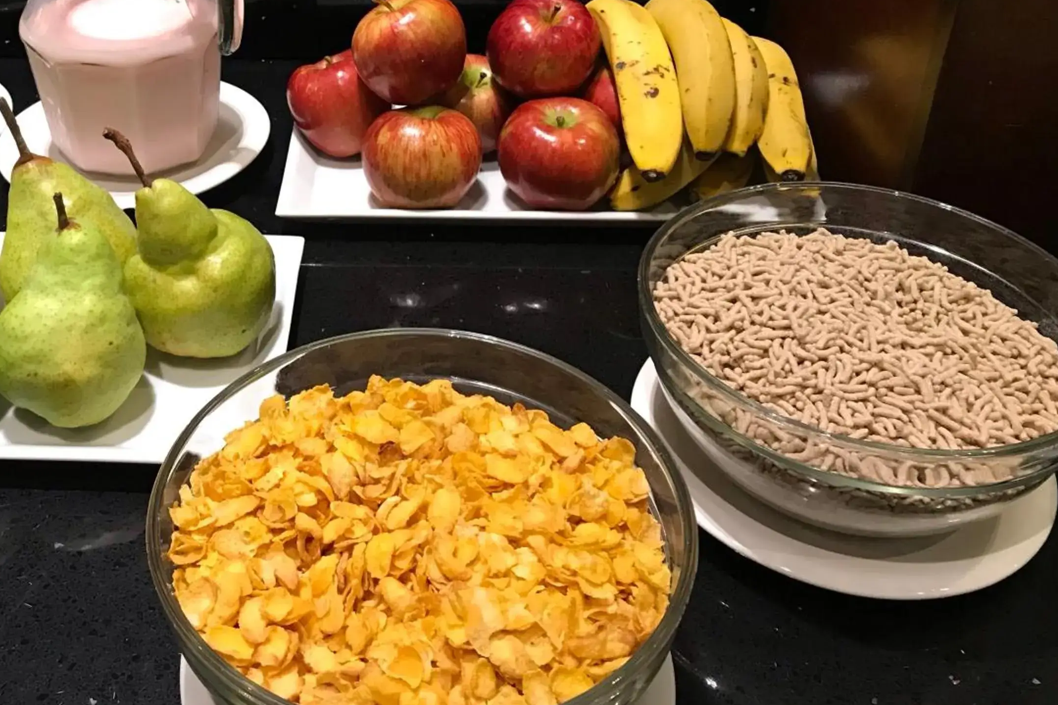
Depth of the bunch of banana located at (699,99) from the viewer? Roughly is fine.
913 millimeters.
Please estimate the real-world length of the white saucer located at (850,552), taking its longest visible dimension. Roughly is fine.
199 millimeters.
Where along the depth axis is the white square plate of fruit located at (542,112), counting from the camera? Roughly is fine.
935 millimeters.
